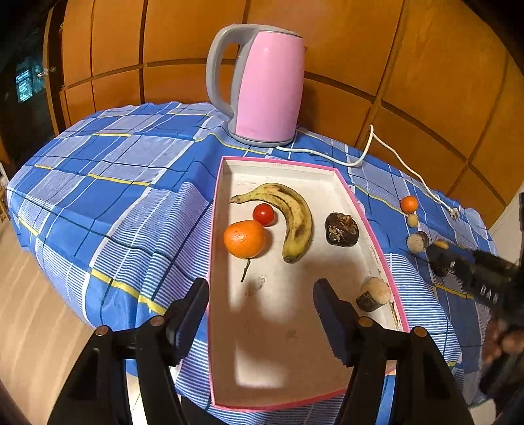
Guess how far the small red tomato is from the lens.
[A] 15 centimetres
[B] 23 centimetres
Answer:
B
Guess how far the banana is from the lens.
[A] 25 centimetres
[B] 86 centimetres
[C] 46 centimetres
Answer:
A
Guess how far the orange fruit located at column 244, row 238 is from the lens.
[A] 188 centimetres
[B] 87 centimetres
[C] 18 centimetres
[D] 40 centimetres
Answer:
C
